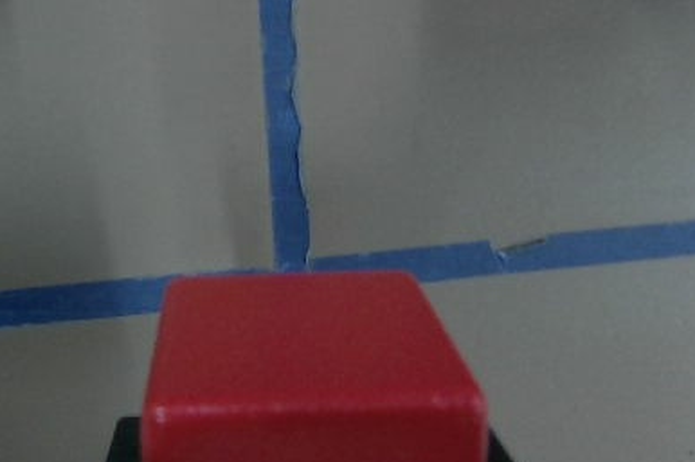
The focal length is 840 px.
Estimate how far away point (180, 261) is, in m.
0.23
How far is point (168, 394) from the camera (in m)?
0.13
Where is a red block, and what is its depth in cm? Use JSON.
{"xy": [314, 435], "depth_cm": 12.4}
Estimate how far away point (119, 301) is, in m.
0.23
